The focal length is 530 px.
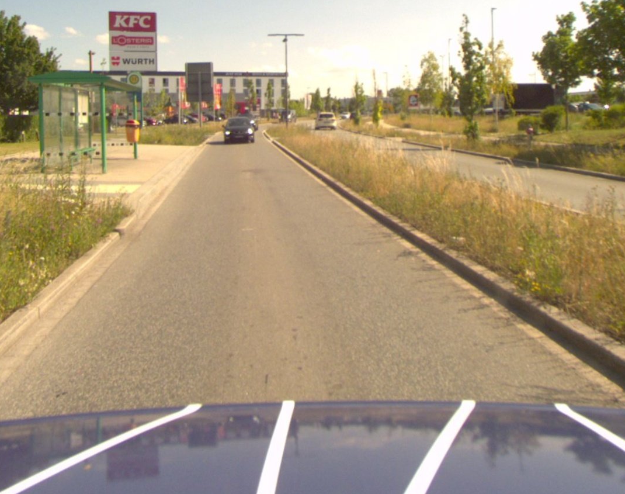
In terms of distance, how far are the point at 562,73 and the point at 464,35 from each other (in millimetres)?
7704

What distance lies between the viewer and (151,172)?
14575 millimetres

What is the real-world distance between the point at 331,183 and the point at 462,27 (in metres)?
15.3

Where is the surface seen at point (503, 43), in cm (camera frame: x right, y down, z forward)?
(1343, -1424, 3591)

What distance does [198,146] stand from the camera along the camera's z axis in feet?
86.4

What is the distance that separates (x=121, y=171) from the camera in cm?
1454

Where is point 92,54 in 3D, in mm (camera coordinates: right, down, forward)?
(-15201, -13113, 34136)

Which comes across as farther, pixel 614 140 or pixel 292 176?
pixel 614 140

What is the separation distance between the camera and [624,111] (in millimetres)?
28461

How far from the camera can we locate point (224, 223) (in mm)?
8912

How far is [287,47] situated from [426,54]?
18.5 m

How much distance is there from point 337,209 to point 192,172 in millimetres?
7833

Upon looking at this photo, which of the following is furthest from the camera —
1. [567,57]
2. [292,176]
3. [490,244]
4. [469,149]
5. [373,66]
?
[373,66]

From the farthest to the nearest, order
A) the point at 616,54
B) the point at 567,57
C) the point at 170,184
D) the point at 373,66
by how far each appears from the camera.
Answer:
the point at 373,66, the point at 567,57, the point at 616,54, the point at 170,184

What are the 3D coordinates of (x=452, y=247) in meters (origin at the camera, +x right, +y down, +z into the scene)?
(1.50, -0.03, 5.91)

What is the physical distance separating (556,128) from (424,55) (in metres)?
19.5

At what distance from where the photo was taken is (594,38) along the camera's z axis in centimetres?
2445

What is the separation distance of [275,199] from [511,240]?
659cm

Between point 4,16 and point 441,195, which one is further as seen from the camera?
point 4,16

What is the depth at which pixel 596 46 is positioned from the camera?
2267 centimetres

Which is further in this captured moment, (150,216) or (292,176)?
(292,176)

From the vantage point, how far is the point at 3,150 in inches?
787

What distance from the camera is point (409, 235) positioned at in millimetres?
7309
